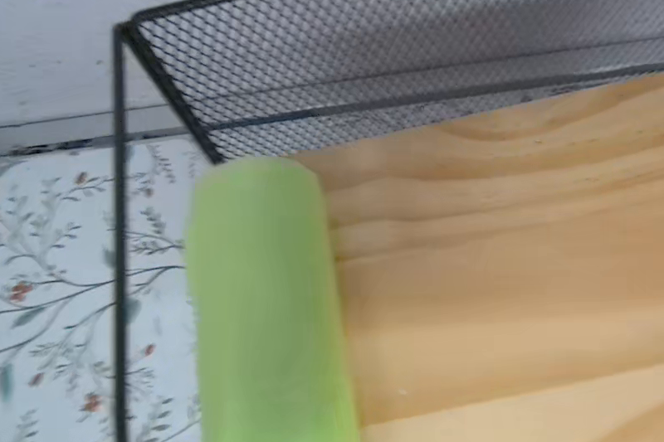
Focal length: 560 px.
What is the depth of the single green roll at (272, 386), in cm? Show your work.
Actual span: about 4.9 cm
Edges: (199, 398), (350, 374)
Span in the image = sqrt((350 - 199)^2 + (398 - 374)^2) = 153 px
Distance = focal length * actual span / span in the image = 560 * 4.9 / 153 = 17.9 cm
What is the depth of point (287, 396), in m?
0.172
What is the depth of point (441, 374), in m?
0.204
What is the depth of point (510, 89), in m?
0.431
